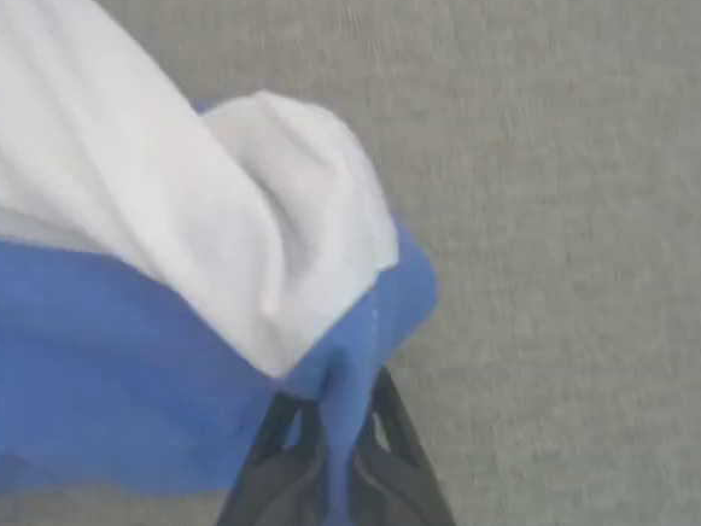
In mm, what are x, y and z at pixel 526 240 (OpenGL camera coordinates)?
(41, 5, -144)

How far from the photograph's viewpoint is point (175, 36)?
167mm

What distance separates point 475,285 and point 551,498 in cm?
4.9

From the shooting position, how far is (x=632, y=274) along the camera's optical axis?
0.465 feet

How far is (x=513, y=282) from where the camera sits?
0.141 m

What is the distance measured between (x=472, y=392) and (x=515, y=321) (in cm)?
1.9

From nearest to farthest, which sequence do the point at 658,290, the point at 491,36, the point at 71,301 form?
the point at 71,301, the point at 658,290, the point at 491,36

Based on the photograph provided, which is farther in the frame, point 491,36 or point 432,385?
point 491,36

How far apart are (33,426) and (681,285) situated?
0.494ft

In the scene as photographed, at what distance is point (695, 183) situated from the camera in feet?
0.492

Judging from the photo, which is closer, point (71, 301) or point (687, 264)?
point (71, 301)

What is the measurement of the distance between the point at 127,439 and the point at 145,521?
18 mm

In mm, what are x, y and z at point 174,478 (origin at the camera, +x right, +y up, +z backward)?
(-39, -48, -126)

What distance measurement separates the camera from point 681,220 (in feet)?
0.481

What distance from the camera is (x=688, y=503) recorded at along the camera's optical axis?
0.413 ft

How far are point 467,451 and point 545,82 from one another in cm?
9.5

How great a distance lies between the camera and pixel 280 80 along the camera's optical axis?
160 mm

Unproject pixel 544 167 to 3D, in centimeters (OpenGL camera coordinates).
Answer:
(4.7, 2.3, -15.1)

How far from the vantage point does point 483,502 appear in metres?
0.124

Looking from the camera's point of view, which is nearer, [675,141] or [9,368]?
[9,368]

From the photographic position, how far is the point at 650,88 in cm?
15.9

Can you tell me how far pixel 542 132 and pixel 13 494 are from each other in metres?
0.153

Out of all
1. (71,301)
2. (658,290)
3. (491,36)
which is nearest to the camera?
(71,301)
